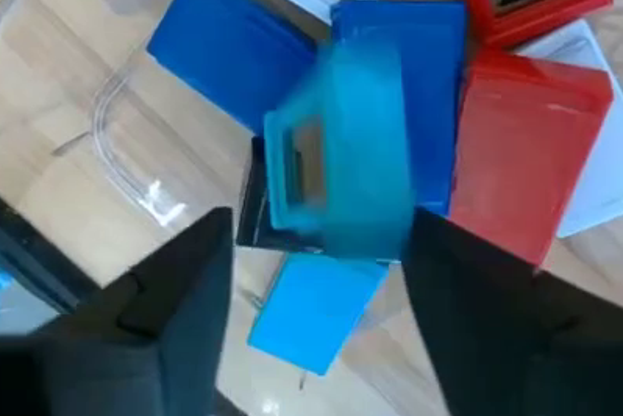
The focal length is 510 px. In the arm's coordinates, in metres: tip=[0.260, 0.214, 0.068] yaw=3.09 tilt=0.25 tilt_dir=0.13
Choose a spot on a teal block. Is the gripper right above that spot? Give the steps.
Teal block: pixel (347, 154)
Going straight down, the gripper lands at: (323, 229)
Offset right in the picture ~ 0.004 m
Offset up in the picture ~ 0.017 m
Picture right, in the arm's axes = (cos(yaw), sin(yaw)) = (cos(3.09), sin(3.09)) = (-0.999, 0.052)
Picture up, in the arm's axes = (-sin(yaw), cos(yaw)) = (-0.052, -0.999)
Move = offset right * picture right + offset up * picture up = 0.004 * (-0.999, 0.052) + 0.017 * (-0.052, -0.999) = (-0.005, -0.017) m
New position = tip + move = (0.260, 0.214) + (-0.005, -0.017) = (0.255, 0.197) m
Distance to move = sqrt((-0.005)**2 + (-0.017)**2) = 0.018 m
Lined up (within 0.02 m)? 0.018 < 0.02, so yes
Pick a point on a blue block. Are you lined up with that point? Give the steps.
Blue block: pixel (222, 41)
Going straight down, the gripper lands at: (323, 229)
Offset right in the picture ~ -0.043 m
Offset up in the picture ~ 0.026 m
Picture right, in the arm's axes = (cos(yaw), sin(yaw)) = (cos(3.09), sin(3.09)) = (-0.999, 0.052)
Picture up, in the arm's axes = (-sin(yaw), cos(yaw)) = (-0.052, -0.999)
Move = offset right * picture right + offset up * picture up = -0.043 * (-0.999, 0.052) + 0.026 * (-0.052, -0.999) = (0.042, -0.028) m
New position = tip + move = (0.260, 0.214) + (0.042, -0.028) = (0.302, 0.186) m
Distance to move = sqrt(0.042**2 + (-0.028)**2) = 0.050 m
Lined up (within 0.02 m)? 0.050 >= 0.02, so no
